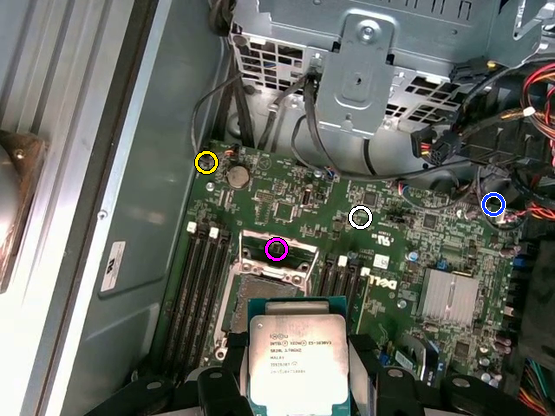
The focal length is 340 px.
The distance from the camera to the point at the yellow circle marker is 317 mm.
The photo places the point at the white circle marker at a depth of 315 mm.
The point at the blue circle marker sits 316 mm from the camera.
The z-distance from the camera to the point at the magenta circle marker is 314 mm.
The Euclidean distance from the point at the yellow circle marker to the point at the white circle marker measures 150 mm.
